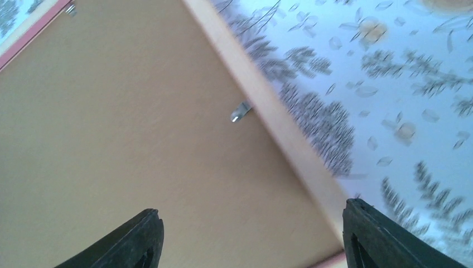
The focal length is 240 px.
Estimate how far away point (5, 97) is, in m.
0.267
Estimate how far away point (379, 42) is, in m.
0.148
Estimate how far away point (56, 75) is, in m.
0.244
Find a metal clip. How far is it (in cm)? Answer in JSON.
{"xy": [244, 108], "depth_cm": 16.6}
